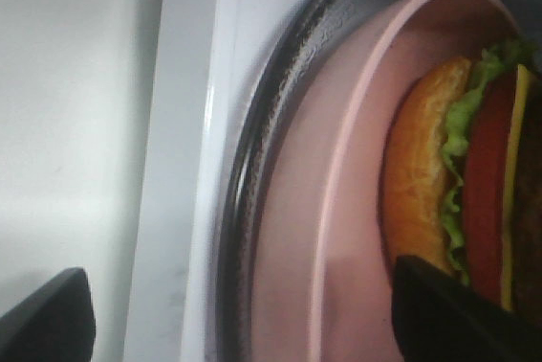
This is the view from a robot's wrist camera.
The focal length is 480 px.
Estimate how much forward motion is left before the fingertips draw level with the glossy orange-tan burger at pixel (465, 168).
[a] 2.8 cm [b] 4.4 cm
b
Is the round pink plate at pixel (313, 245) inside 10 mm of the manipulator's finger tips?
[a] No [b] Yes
a
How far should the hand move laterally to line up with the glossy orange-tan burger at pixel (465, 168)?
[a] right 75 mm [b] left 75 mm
a
